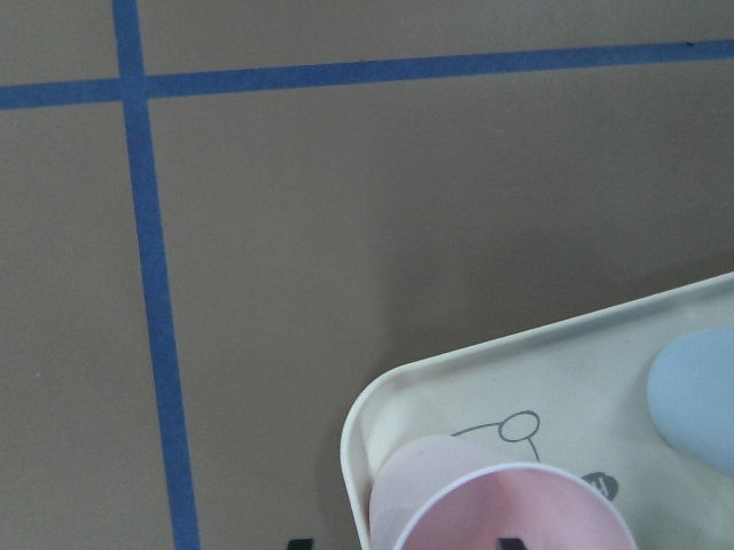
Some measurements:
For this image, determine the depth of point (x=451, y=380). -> 9.2 inches.
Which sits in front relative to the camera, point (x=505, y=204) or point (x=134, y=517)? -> Point (x=134, y=517).
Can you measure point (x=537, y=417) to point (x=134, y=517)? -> 6.8 inches.
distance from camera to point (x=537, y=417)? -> 9.4 inches.
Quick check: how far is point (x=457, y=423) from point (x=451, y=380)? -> 0.7 inches.
